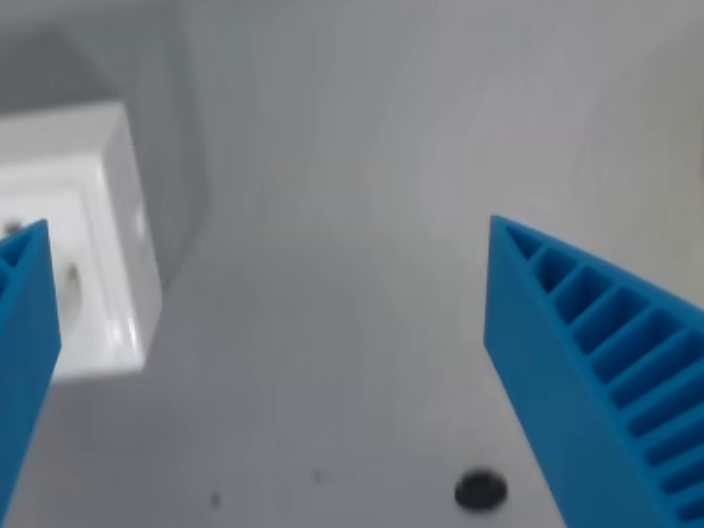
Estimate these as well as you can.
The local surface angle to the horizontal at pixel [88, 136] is 89 degrees.
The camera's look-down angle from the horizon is 65 degrees.
